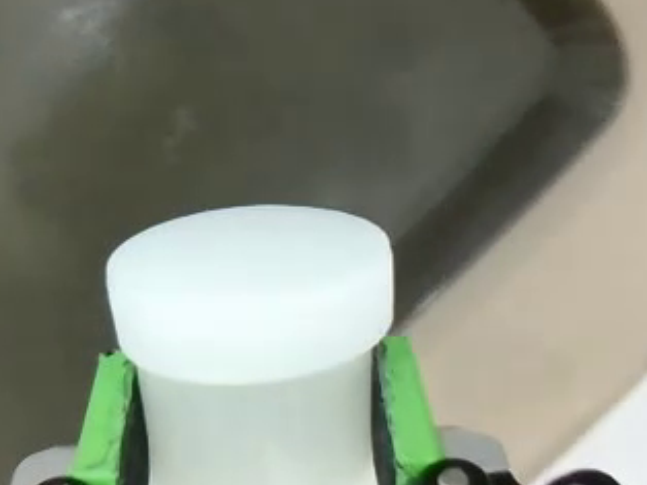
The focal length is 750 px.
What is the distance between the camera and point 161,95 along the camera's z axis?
265 millimetres

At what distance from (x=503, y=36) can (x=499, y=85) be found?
0.02 meters

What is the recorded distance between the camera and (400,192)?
0.29 metres

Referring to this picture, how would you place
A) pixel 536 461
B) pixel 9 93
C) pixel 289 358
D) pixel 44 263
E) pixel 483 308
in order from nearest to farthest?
1. pixel 289 358
2. pixel 9 93
3. pixel 44 263
4. pixel 483 308
5. pixel 536 461

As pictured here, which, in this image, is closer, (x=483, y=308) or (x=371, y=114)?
(x=371, y=114)

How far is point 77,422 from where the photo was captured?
12.03 inches

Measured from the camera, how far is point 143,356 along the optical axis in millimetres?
130

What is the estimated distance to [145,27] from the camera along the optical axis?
256 millimetres

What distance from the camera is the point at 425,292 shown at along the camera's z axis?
0.991 feet

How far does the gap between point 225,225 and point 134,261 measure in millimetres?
21

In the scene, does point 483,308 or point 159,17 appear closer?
point 159,17

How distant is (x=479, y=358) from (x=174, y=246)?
222 mm

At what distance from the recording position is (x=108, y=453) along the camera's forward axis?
0.11 meters

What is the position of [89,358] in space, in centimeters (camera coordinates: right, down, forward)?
(-9.6, 4.8, 29.5)

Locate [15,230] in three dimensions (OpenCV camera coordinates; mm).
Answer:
(-118, -4, 271)

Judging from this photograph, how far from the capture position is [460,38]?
0.912 ft

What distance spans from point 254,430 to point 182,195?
165 millimetres

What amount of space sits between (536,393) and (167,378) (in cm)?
25.9

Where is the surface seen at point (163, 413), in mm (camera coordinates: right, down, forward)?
(-28, 31, 131)

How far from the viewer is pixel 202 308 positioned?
0.12 m

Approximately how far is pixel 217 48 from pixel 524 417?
224mm

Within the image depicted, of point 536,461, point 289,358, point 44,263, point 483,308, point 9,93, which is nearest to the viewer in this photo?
point 289,358

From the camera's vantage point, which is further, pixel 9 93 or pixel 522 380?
pixel 522 380
